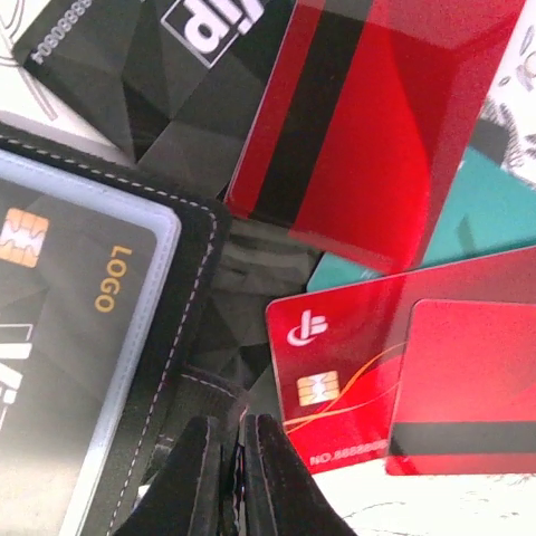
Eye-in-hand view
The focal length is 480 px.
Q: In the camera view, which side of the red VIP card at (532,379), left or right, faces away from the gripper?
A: Right.
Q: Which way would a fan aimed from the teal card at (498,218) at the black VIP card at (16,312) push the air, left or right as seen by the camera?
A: Left.
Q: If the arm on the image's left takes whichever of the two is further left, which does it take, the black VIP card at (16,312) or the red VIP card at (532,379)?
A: The black VIP card.
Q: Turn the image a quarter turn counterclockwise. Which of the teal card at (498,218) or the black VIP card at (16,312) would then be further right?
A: The black VIP card.
